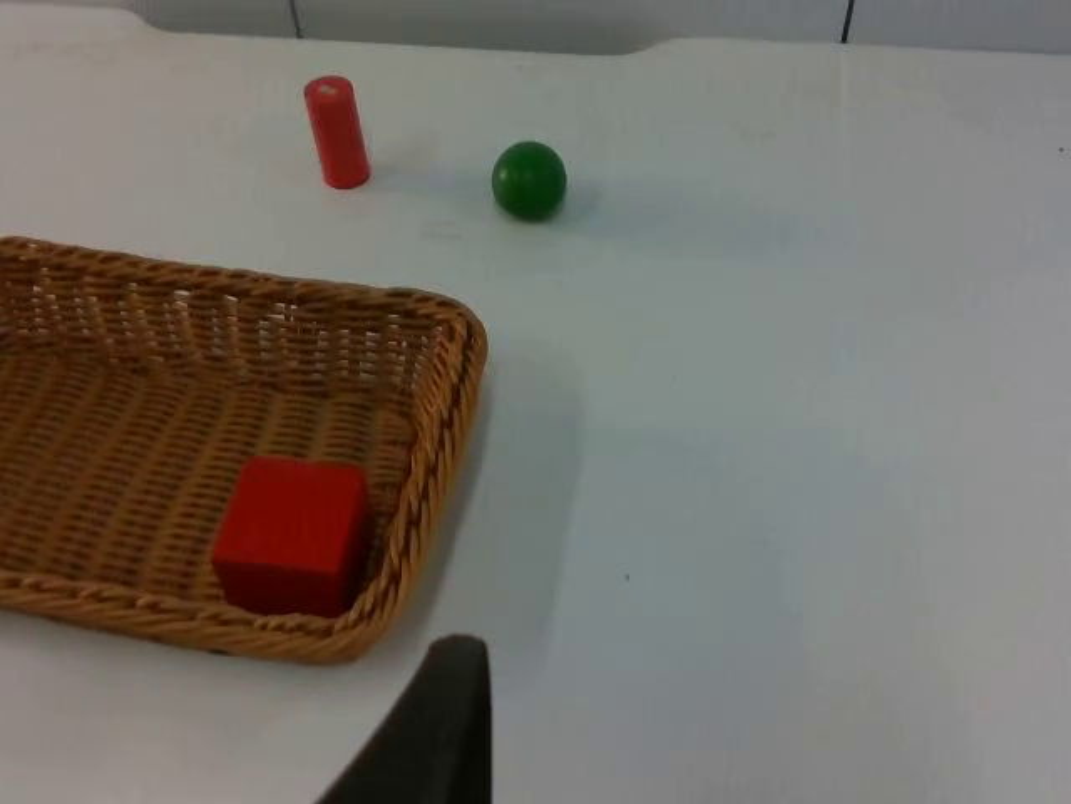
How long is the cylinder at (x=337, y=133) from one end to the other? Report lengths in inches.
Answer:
about 2.7in
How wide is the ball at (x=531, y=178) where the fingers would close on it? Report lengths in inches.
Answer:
about 1.7in
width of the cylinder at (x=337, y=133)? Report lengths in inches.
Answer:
about 1.1in
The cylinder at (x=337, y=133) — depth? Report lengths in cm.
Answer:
about 60.6cm
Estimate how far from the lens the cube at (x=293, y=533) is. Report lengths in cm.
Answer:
about 38.8cm
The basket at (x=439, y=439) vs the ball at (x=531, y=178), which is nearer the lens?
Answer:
the basket
